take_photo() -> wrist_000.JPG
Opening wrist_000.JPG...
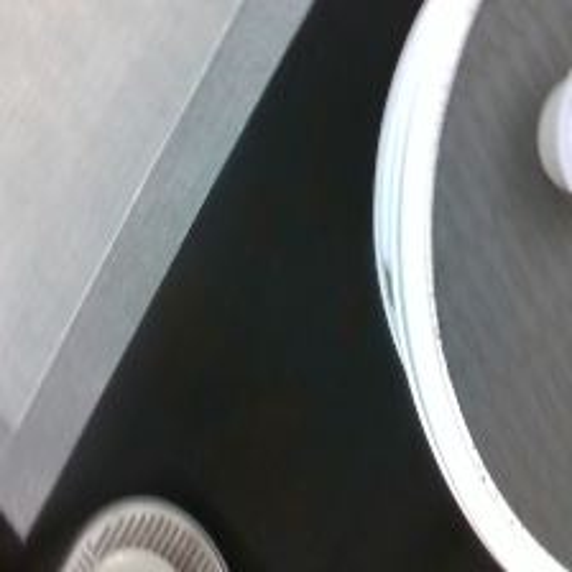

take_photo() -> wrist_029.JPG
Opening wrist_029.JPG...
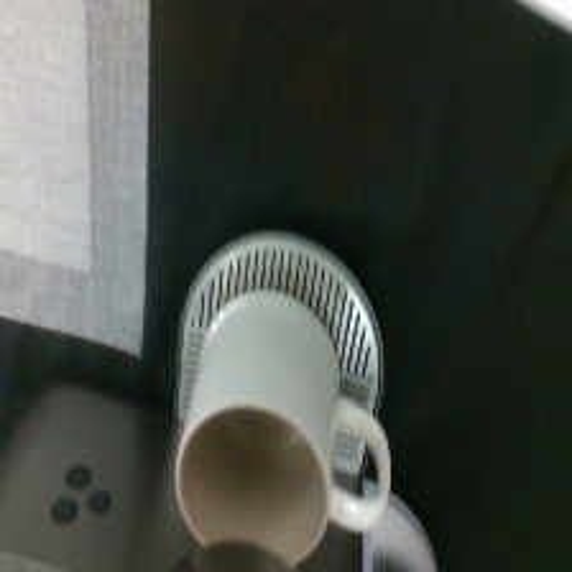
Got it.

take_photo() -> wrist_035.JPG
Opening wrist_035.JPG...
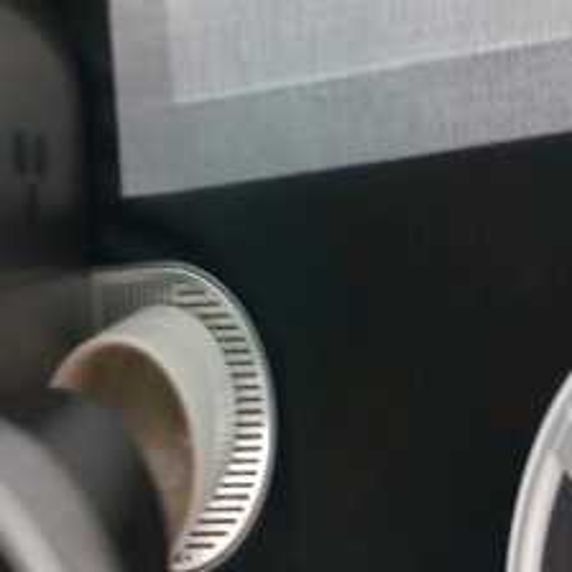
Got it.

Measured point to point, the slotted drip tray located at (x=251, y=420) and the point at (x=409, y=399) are 11.2cm apart.
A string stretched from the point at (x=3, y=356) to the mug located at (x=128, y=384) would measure 10.4cm.
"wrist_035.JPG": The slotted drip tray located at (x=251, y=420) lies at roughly 42.9cm from the camera.
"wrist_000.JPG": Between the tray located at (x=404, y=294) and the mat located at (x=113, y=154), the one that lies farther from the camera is the mat.
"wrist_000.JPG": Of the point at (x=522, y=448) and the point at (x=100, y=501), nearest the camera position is the point at (x=522, y=448).
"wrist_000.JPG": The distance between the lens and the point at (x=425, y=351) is 30.5cm.
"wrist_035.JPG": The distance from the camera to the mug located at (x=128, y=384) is 43.0cm.
